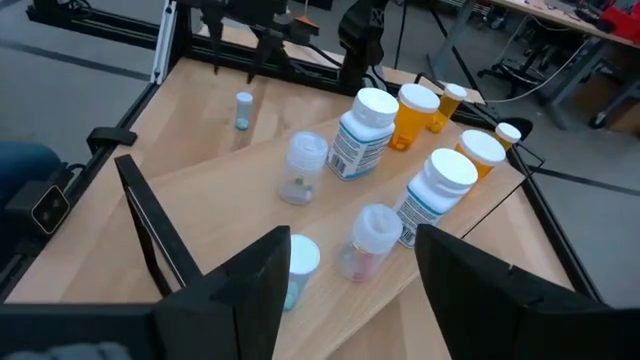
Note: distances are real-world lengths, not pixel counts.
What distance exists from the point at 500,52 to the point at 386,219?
4.262 m

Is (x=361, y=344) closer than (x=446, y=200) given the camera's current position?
No

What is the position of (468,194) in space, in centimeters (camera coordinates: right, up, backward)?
(16.2, -1.4, -35.2)

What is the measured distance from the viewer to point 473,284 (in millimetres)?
72

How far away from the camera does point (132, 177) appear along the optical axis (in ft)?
0.744

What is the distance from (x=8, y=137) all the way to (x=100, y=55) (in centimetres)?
77.5

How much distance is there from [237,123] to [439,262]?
50.4 centimetres

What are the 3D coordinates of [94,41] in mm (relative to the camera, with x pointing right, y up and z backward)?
(-1416, 876, -1992)

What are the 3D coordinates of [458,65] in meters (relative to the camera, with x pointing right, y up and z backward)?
(1.352, 1.143, -3.151)

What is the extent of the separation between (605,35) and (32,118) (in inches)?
138.16

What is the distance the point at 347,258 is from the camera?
24.0cm

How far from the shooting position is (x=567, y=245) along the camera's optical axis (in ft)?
1.743

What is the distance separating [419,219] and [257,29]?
35.5 centimetres

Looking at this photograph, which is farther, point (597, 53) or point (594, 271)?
point (597, 53)

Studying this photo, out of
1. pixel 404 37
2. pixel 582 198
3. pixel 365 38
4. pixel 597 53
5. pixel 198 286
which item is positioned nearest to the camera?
pixel 198 286

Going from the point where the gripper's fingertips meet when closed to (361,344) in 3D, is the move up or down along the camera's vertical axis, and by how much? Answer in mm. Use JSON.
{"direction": "down", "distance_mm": 165}

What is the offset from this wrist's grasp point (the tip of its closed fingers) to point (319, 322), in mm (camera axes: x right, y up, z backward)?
(-12, -78, -112)

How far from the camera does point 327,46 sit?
264.5 cm

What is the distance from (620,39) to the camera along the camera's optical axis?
2.242 metres

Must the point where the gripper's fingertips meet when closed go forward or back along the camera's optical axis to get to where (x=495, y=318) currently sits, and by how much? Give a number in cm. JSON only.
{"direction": "back", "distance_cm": 4.5}

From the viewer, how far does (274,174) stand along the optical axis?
30.4cm

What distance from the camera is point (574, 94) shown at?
3337mm

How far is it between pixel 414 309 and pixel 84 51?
2337 mm

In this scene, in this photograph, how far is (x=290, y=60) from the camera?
0.673m

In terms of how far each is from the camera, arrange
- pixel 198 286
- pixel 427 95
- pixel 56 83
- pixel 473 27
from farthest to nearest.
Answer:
pixel 473 27 > pixel 56 83 > pixel 427 95 > pixel 198 286

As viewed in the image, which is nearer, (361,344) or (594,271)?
(361,344)

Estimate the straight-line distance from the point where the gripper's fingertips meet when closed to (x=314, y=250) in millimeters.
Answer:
80
